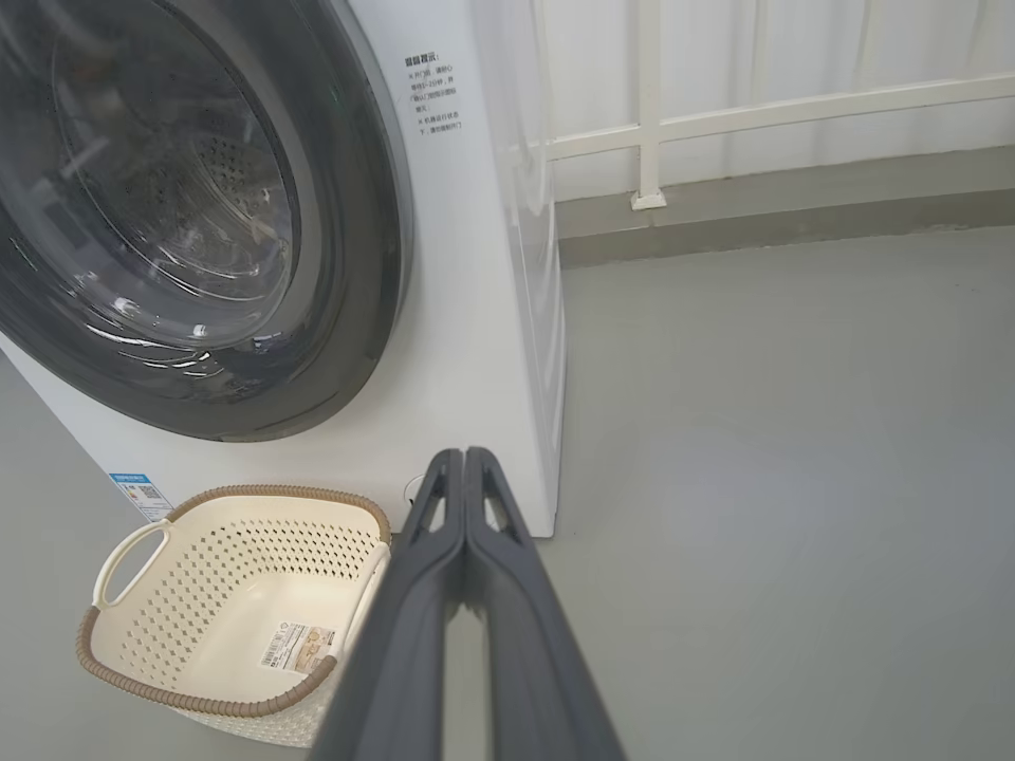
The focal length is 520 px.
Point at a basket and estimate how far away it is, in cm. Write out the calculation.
Pixel: (135, 646)
Edge pixels: (183, 712), (278, 486)
Span in pixels = sqrt((278 - 183)**2 + (712 - 486)**2) = 245 px
True span ~ 22.5 cm
Distance from the camera = focal length * true span / span in pixels = 520 * 22.5 / 245 = 47.8 cm
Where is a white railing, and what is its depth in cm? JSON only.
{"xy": [775, 106], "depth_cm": 95.7}
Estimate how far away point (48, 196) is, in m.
0.456
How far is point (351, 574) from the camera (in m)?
0.594
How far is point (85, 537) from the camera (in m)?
0.771
